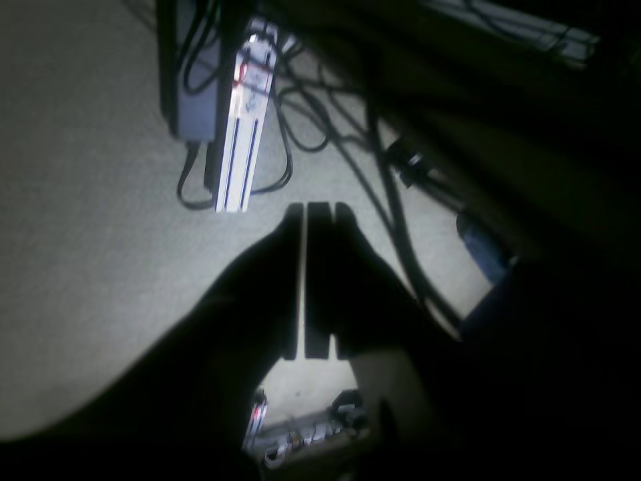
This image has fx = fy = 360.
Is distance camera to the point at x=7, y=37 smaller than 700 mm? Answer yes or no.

yes

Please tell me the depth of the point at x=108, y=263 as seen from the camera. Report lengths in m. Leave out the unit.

0.706

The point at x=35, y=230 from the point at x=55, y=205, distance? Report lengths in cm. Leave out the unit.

6.2

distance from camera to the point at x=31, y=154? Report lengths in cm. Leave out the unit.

55.5

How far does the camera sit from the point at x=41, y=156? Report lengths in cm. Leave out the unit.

56.0

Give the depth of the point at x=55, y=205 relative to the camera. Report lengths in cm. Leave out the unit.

60.9

